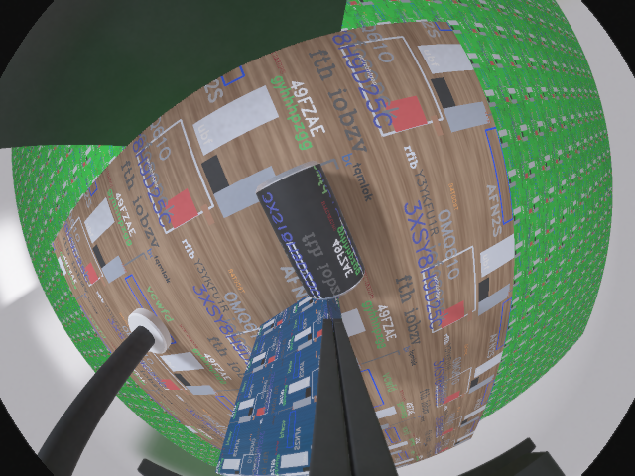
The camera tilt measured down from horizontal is 74 deg.
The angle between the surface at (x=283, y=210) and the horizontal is 20 deg.
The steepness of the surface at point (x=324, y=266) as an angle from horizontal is 1 deg.
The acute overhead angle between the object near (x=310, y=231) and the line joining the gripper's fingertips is 65 deg.
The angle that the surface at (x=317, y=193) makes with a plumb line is 53 deg.
